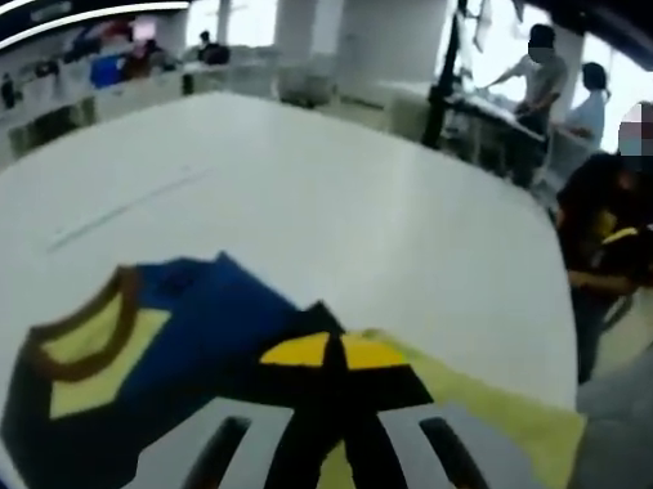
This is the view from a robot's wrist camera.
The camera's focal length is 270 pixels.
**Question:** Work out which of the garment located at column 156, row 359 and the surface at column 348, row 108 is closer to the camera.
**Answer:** The garment located at column 156, row 359 is closer.

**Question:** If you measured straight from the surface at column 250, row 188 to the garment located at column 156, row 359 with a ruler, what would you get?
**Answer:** 26.4 centimeters or so.

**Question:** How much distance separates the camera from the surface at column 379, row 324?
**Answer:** It's roughly 22.4 centimeters from the lens.

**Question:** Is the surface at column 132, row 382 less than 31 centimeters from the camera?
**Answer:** Yes

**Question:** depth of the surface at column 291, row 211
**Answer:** Somewhere near 33.7 centimeters.

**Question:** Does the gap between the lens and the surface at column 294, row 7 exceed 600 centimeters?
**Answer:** No

